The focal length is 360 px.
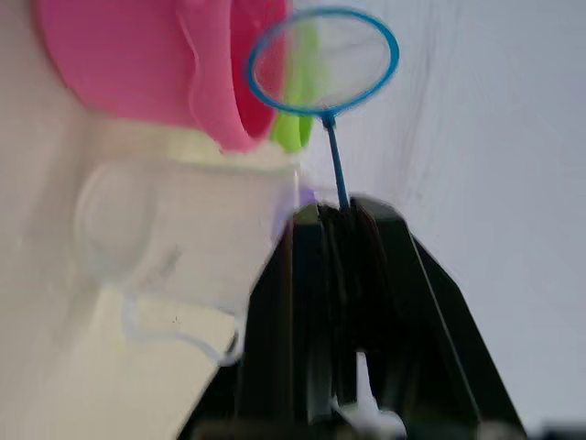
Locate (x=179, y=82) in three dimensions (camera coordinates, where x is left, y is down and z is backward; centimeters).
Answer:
(4.6, -5.5, -14.6)

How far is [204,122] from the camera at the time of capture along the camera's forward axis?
15.7cm

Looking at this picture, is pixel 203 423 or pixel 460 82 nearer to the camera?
pixel 203 423

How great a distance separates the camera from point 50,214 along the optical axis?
17.3 cm

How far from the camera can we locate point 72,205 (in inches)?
7.29

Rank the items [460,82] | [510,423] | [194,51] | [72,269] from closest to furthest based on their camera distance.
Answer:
[510,423] < [194,51] < [72,269] < [460,82]

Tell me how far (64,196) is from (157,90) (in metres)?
0.075

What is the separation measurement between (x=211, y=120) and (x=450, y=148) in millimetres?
525

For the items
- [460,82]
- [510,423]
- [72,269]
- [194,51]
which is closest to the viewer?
[510,423]

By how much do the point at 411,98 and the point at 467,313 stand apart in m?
0.593

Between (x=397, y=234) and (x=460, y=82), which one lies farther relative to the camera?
(x=460, y=82)

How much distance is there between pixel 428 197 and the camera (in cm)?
61.5

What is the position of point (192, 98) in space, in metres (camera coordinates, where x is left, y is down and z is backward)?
(0.042, -0.049, -0.148)

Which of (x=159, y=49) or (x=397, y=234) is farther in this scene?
(x=159, y=49)

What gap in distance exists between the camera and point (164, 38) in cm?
13.3

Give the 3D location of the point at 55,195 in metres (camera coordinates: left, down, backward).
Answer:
(0.116, -0.010, -0.173)

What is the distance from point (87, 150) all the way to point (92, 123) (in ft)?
0.048

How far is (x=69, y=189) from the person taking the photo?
180 millimetres

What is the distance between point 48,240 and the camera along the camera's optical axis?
0.175 meters

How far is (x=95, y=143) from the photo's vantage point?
0.624 ft

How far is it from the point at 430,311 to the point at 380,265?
11 millimetres

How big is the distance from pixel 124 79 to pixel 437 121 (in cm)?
53.6

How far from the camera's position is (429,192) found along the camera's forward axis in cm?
61.2
